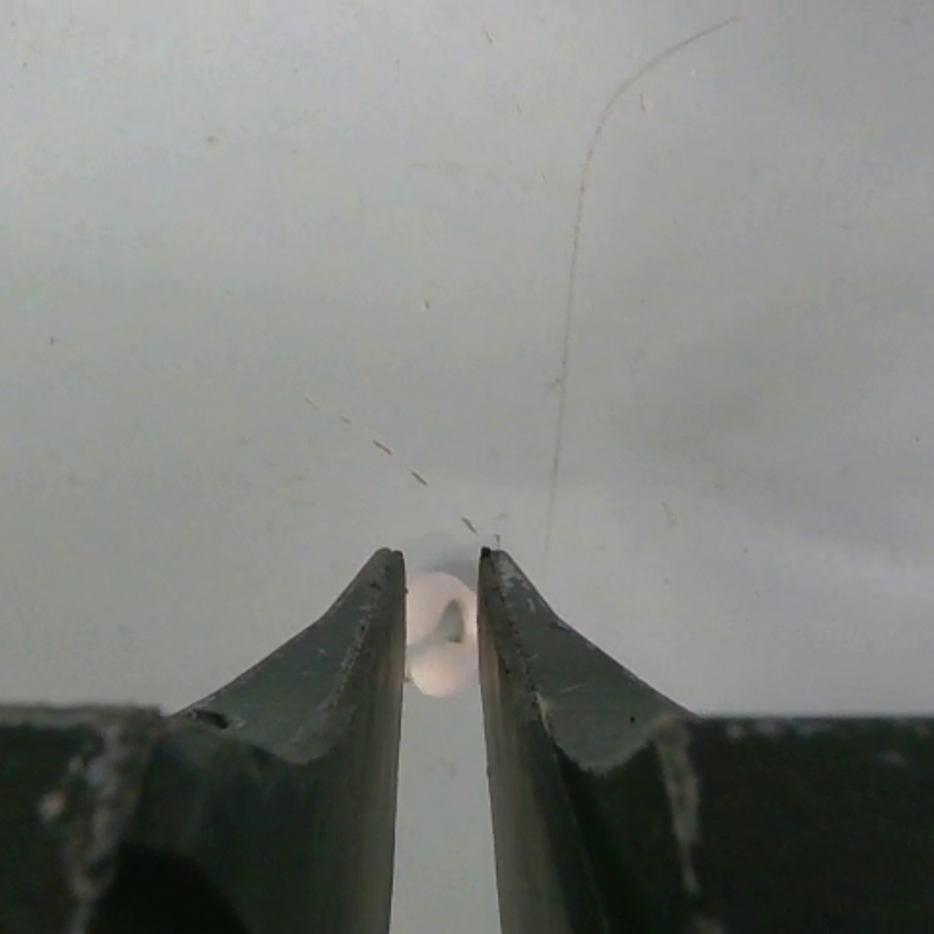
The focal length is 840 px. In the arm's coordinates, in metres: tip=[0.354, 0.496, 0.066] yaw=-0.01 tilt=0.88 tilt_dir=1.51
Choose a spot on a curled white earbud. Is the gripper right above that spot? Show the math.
Curled white earbud: pixel (440, 666)
Going straight down, the gripper lands at: (430, 542)
Error right in the image ≈ 0.002 m
Error up in the image ≈ -0.029 m
Image right, in the arm's axes = (cos(yaw), sin(yaw)) = (cos(-0.01), sin(-0.01)) = (1.000, -0.010)
Image up, in the arm's axes = (-sin(yaw), cos(yaw)) = (0.010, 1.000)
Move = error right × image right + error up × image up = 0.002 × (1.000, -0.010) + (-0.029) × (0.010, 1.000) = (0.002, -0.029) m
New position = tip + move = (0.354, 0.496) + (0.002, -0.029) = (0.356, 0.467) m
Length of the move = √(0.002² + (-0.029)²) = 0.029 m
Lined up (within 0.02 m)? 0.029 ≥ 0.02, so no
